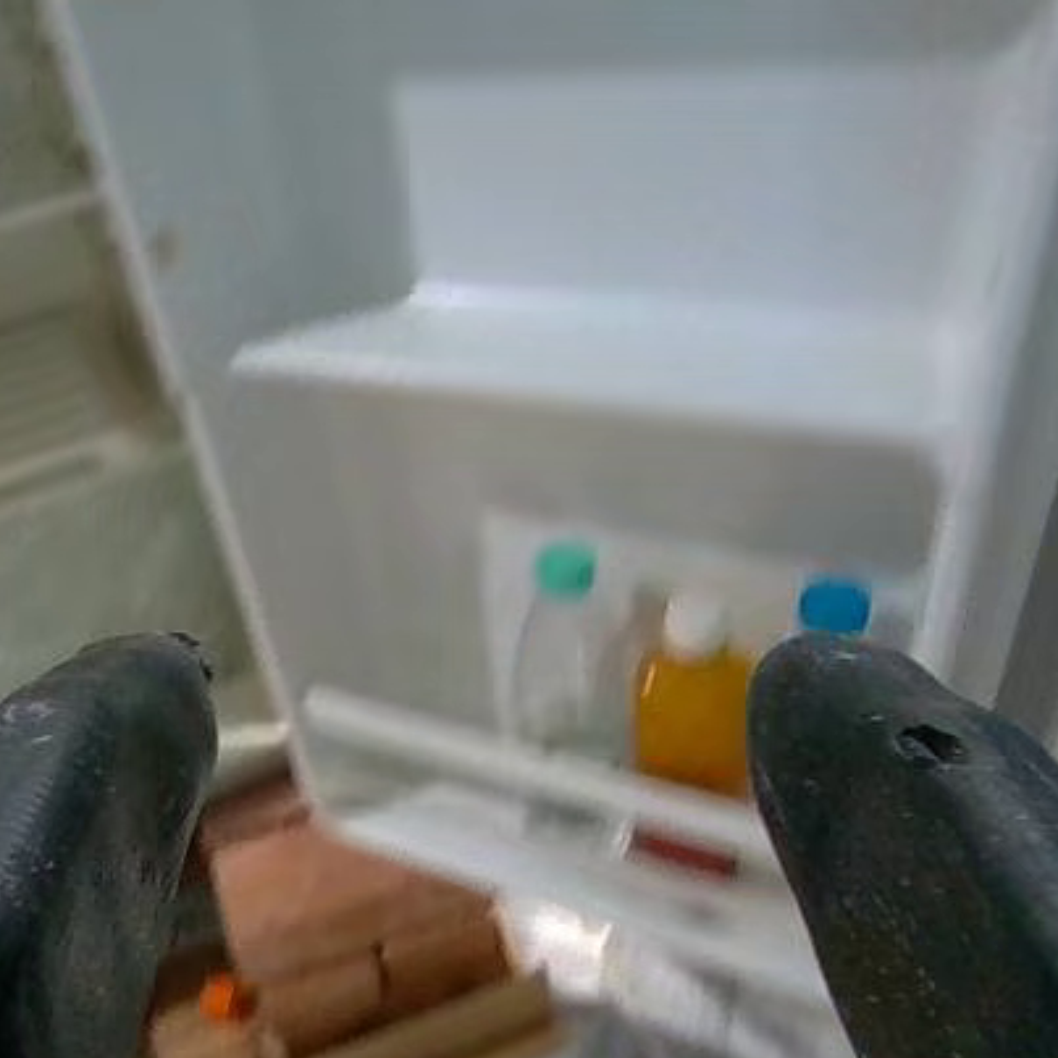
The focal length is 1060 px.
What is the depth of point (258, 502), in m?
0.556
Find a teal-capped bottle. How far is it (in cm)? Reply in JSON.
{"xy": [557, 644], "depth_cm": 58.8}
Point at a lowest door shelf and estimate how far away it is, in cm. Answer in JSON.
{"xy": [542, 788], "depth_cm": 57.9}
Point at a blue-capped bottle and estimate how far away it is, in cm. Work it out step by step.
Position in the image: (830, 605)
Edge pixels: (796, 605), (870, 605)
Size in the image = 870 - 796 = 74 px
True size ~ 3.1 cm
Depth = focal length * true size / size in the image = 1060 * 3.1 / 74 = 44.4 cm
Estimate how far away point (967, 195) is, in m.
0.358
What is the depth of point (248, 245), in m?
0.492
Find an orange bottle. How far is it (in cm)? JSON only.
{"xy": [697, 697], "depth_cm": 53.0}
